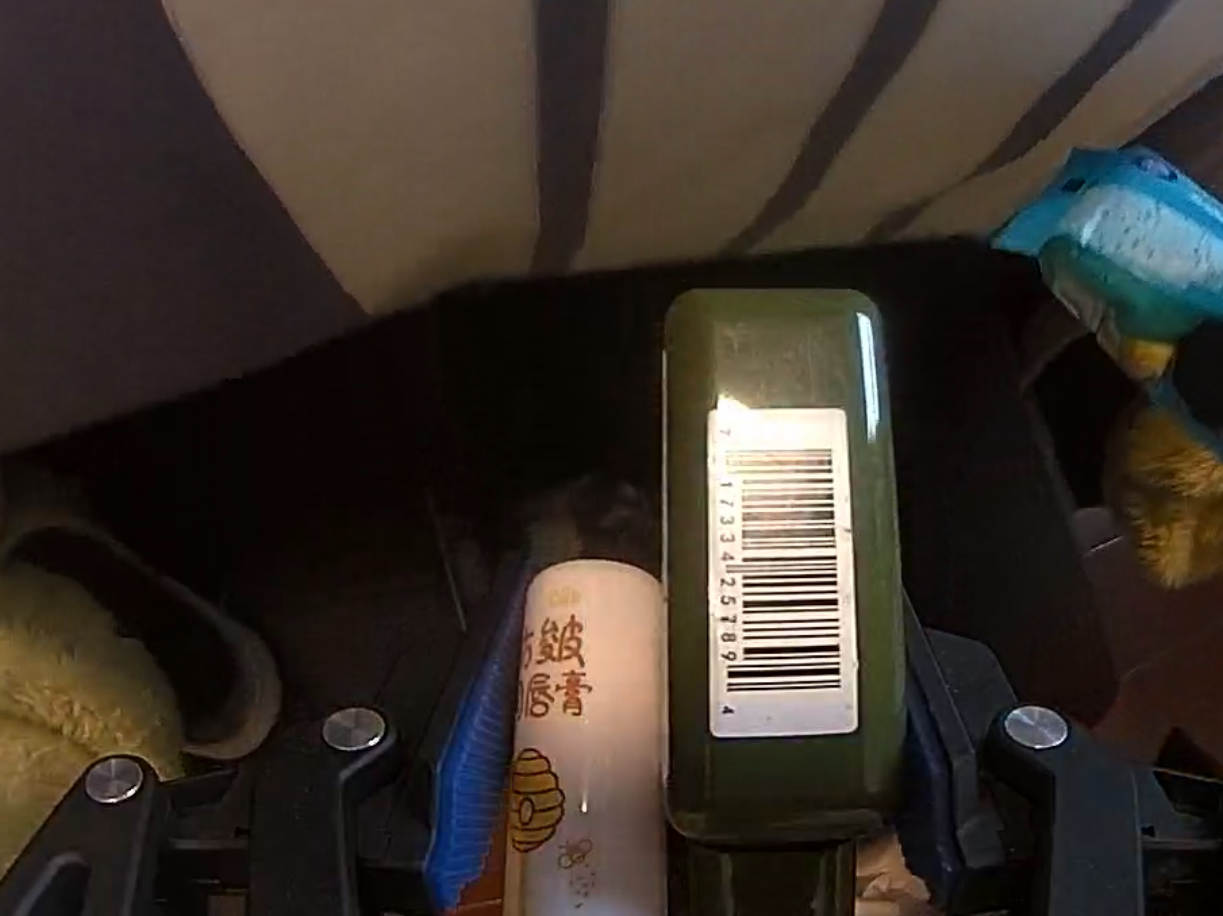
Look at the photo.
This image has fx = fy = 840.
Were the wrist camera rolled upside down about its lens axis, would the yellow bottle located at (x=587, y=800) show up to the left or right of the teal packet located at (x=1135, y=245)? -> Right.
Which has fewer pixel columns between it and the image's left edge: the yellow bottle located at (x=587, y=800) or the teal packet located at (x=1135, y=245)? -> The yellow bottle.
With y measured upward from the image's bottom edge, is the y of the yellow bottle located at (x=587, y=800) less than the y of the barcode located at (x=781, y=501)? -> Yes.
